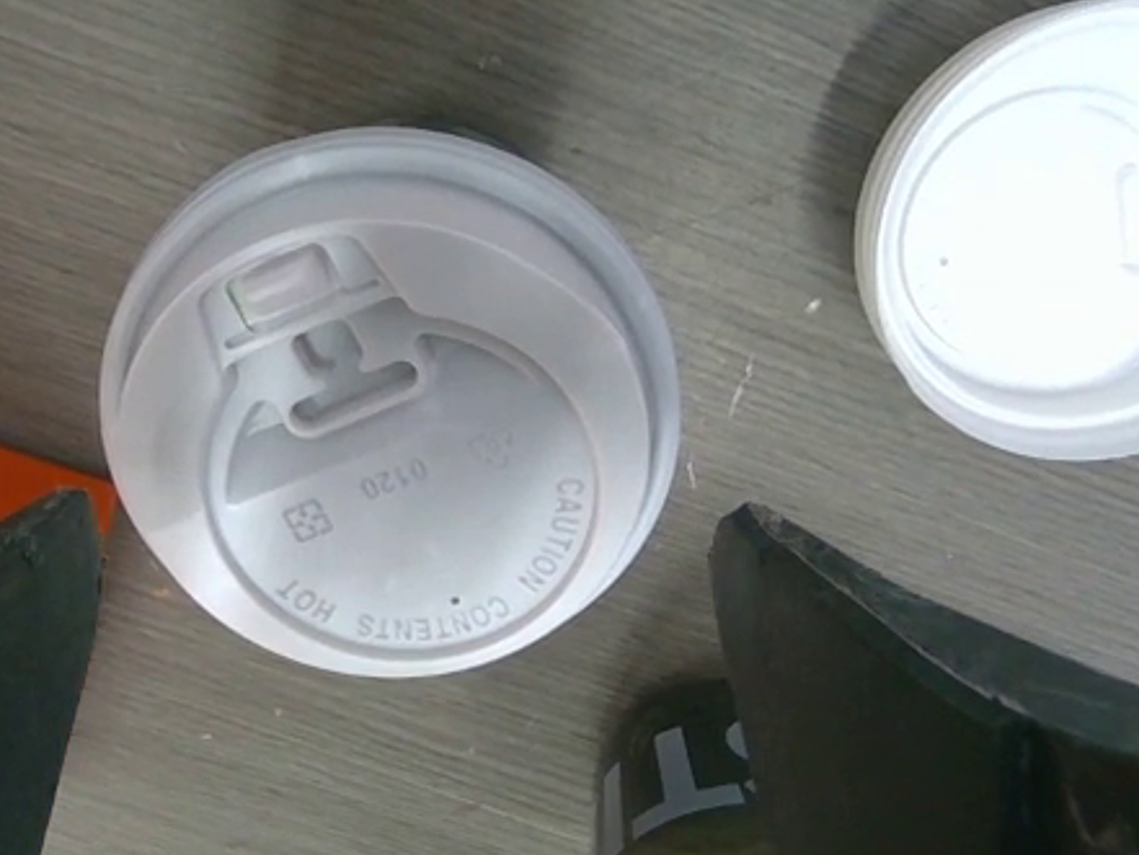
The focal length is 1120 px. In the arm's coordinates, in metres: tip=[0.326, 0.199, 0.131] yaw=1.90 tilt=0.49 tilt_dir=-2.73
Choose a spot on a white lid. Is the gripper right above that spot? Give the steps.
White lid: at (1111, 213)
Where the gripper would land: (409, 458)
Error right in the image ≈ 0.143 m
Error up in the image ≈ 0.019 m
Image right, in the arm's axes = (cos(yaw), sin(yaw)) = (cos(1.90), sin(1.90)) = (-0.323, 0.946)
Image up, in the arm's axes = (-sin(yaw), cos(yaw)) = (-0.946, -0.323)
Move = error right · image right + error up · image up = 0.143 · (-0.323, 0.946) + 0.019 · (-0.946, -0.323) = (-0.064, 0.129) m
Target = tip + move = (0.326, 0.199) + (-0.064, 0.129) = (0.262, 0.328) m
Distance to move = √((-0.064)² + 0.129²) = 0.144 m
Lined up (within 0.02 m)? 0.144 ≥ 0.02, so no
